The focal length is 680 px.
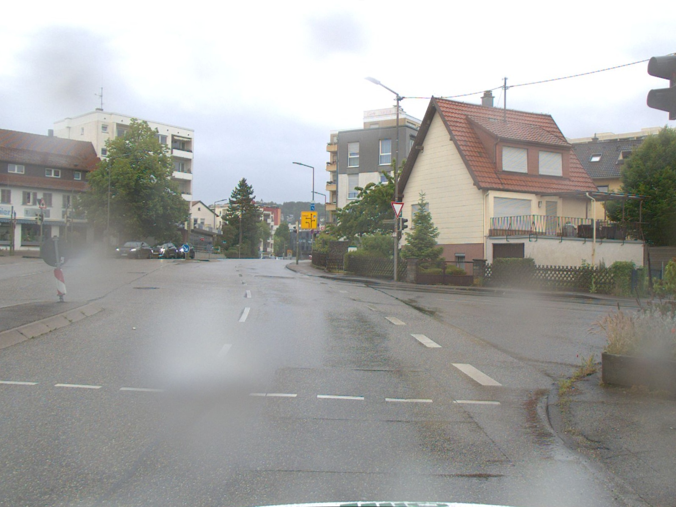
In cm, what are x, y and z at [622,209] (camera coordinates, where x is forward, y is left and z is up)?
(4057, -1713, 253)

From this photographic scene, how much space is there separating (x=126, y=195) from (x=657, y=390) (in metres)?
68.8

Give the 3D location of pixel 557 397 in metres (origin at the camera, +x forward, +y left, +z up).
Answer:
(7.15, -2.32, -1.45)

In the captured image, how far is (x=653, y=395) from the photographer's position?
22.1 feet

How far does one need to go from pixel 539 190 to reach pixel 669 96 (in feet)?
95.9

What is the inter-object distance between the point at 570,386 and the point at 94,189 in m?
70.1

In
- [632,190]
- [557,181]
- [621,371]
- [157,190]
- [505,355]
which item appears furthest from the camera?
[157,190]

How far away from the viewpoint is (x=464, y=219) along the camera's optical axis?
3387cm

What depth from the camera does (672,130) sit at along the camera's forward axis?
134 ft

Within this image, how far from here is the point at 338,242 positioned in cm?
5290

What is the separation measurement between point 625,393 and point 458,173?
28.3m

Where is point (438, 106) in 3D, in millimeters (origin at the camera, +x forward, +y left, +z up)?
(35271, -5209, 7290)

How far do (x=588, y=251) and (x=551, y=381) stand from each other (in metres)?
24.8

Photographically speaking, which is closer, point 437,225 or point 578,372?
point 578,372

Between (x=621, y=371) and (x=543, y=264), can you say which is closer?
(x=621, y=371)

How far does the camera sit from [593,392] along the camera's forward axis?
702 cm

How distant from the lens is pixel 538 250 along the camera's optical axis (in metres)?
29.9

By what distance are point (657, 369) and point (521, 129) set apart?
31.0m

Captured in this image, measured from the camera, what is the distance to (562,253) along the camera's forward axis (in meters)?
30.6

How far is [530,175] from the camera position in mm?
34756

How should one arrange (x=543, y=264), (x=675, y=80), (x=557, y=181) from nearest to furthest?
(x=675, y=80) → (x=543, y=264) → (x=557, y=181)

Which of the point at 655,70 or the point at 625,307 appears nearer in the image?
the point at 655,70

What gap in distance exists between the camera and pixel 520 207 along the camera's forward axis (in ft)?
110
